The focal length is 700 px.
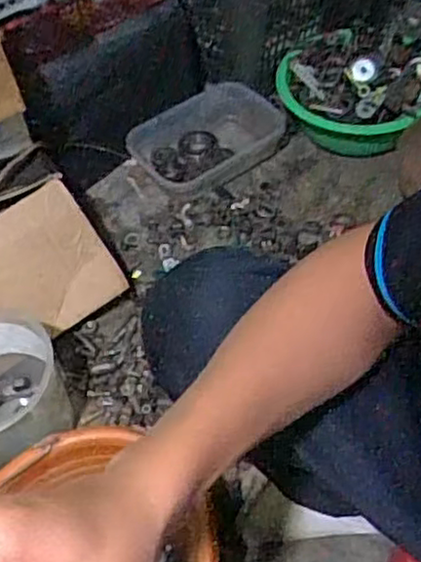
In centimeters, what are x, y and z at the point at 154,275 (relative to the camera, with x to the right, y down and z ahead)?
(-8.5, -0.8, 105.0)

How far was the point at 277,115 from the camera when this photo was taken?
1208 mm

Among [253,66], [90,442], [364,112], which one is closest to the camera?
[90,442]

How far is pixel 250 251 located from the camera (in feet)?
3.454

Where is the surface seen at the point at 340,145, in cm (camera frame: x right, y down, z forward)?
(20.7, -21.5, 110.9)

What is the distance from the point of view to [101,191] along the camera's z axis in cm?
114.9

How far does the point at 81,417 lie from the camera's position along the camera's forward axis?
91.7 centimetres

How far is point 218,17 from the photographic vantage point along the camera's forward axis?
3.630 ft

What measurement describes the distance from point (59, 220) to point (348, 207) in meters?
0.452

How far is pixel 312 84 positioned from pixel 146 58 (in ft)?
0.887

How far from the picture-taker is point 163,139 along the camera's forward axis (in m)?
1.171

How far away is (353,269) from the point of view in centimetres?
44.3

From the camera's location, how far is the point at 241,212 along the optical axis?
109.6 cm

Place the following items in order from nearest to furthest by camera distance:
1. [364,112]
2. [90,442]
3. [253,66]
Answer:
[90,442] → [364,112] → [253,66]

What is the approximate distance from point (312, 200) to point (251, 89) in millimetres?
248

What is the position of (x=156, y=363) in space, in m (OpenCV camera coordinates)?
(-0.075, 0.115, 0.970)

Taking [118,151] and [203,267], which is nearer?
[203,267]

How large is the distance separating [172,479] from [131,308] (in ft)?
2.236

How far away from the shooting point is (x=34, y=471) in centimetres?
73.5

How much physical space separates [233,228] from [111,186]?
226mm

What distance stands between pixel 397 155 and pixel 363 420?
707 mm

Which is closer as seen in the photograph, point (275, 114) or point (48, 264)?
point (48, 264)

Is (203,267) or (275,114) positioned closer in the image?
(203,267)
